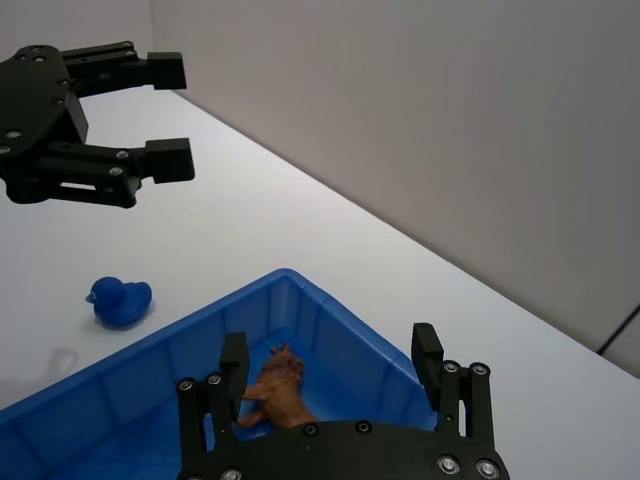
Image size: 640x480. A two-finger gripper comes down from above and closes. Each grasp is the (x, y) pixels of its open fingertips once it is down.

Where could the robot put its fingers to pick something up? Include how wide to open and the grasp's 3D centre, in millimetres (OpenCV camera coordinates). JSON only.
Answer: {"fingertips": [[84, 324], [160, 284]], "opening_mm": 74, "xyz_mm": [-182, 59, 368]}

